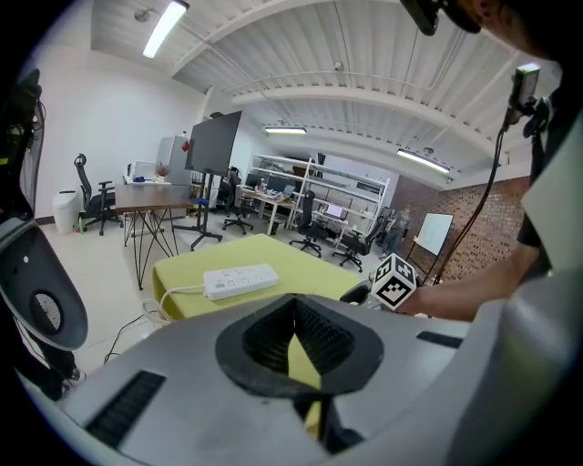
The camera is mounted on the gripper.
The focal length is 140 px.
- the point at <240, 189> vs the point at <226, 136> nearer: The point at <226, 136>
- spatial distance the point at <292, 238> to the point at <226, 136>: 2.4 m
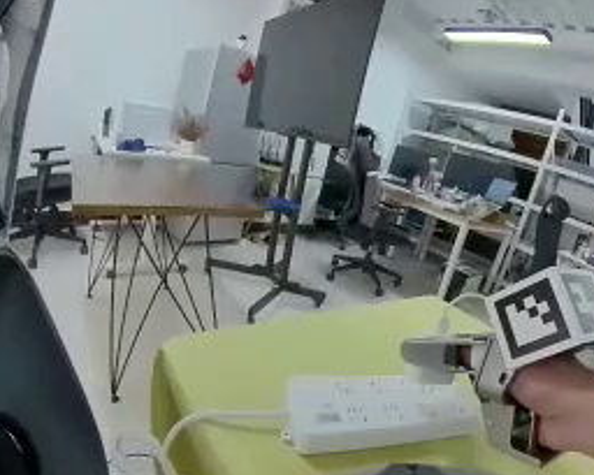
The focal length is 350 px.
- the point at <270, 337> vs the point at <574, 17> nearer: The point at <270, 337>
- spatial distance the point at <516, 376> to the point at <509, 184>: 2.9 m
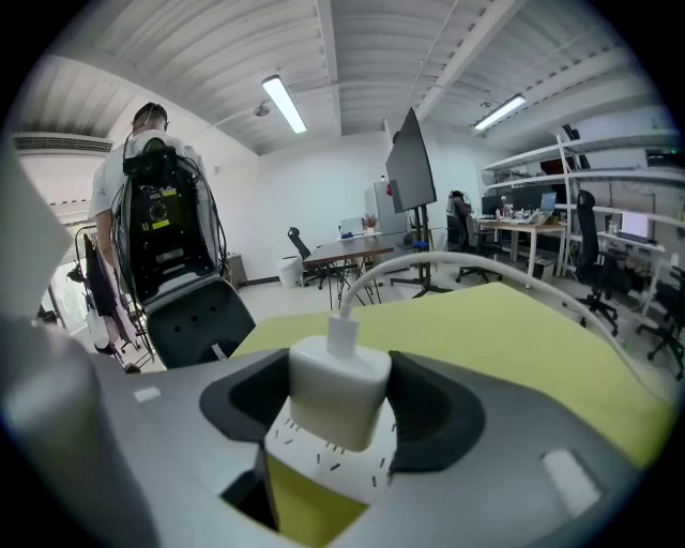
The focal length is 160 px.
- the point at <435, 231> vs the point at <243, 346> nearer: The point at <243, 346>
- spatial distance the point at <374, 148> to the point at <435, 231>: 2.0 m
